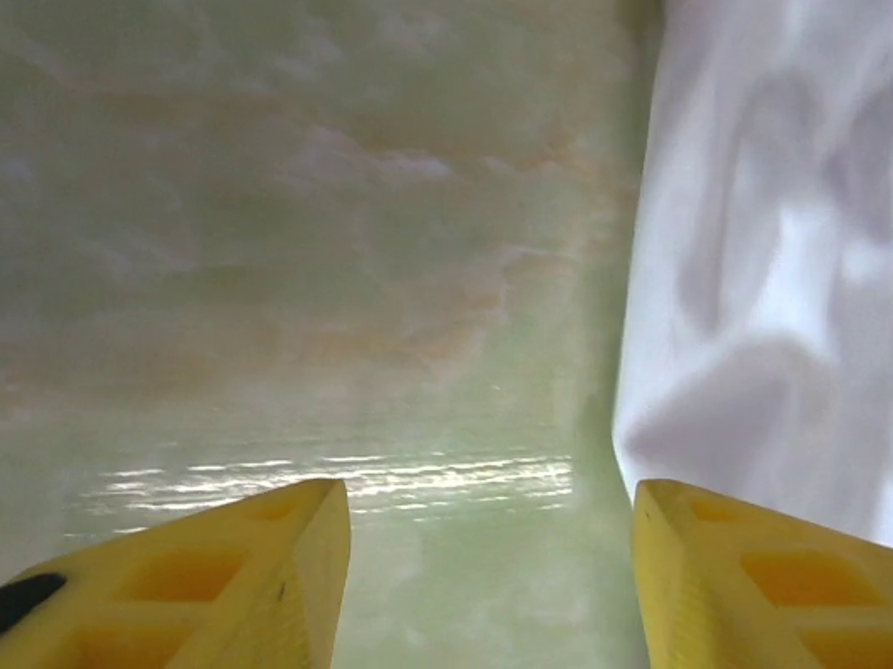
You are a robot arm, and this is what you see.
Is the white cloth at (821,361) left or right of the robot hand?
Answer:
right
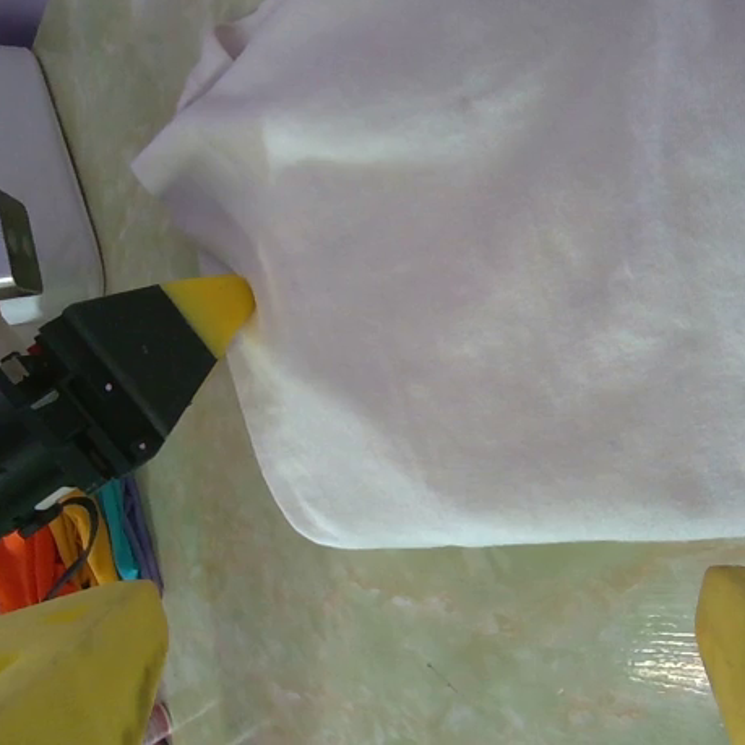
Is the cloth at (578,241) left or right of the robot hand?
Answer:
right
